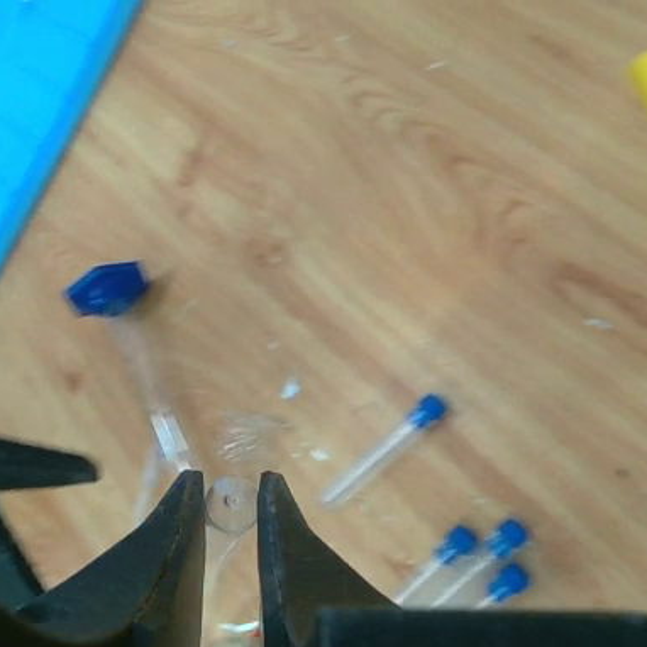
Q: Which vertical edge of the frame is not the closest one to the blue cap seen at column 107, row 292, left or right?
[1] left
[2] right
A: 2
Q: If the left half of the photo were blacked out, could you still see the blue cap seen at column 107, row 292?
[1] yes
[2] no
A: 2
